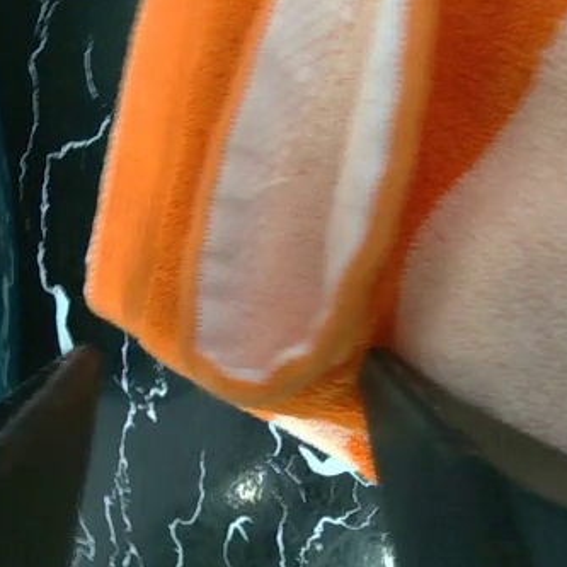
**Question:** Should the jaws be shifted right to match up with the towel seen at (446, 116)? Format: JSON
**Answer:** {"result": true}

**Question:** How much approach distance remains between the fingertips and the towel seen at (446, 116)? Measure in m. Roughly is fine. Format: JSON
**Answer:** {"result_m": 0.02}

